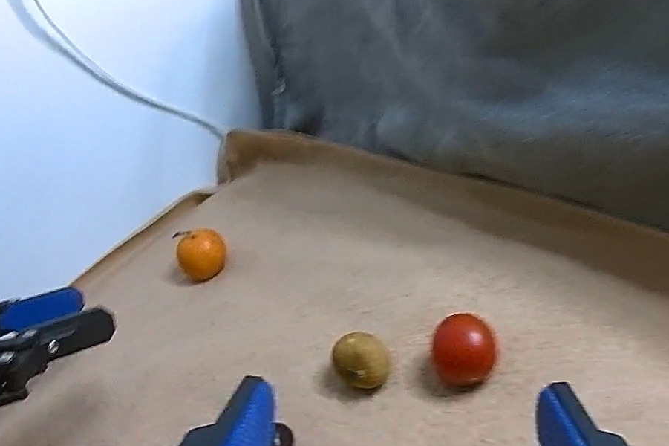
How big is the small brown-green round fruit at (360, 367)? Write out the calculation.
True span: about 2.7 cm
Edge pixels: (360, 331), (360, 389)
Apparent span = 389 - 331 = 58 px
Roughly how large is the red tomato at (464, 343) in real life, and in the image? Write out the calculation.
True span: about 3.4 cm
Edge pixels: (464, 313), (464, 386)
Apparent span = 386 - 313 = 73 px
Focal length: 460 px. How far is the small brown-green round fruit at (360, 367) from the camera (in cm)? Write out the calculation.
Depth = focal length * true span / apparent span = 460 * 2.7 / 58 = 21.4 cm
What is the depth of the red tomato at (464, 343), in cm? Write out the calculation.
Depth = focal length * true span / apparent span = 460 * 3.4 / 73 = 21.4 cm
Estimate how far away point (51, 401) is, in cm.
23.4
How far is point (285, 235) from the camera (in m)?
0.32
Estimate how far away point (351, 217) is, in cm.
32.0
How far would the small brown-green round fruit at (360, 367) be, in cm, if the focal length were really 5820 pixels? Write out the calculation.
Depth = focal length * true span / apparent span = 5820 * 2.7 / 58 = 270.9 cm
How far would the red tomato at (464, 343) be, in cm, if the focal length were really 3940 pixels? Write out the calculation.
Depth = focal length * true span / apparent span = 3940 * 3.4 / 73 = 183.5 cm
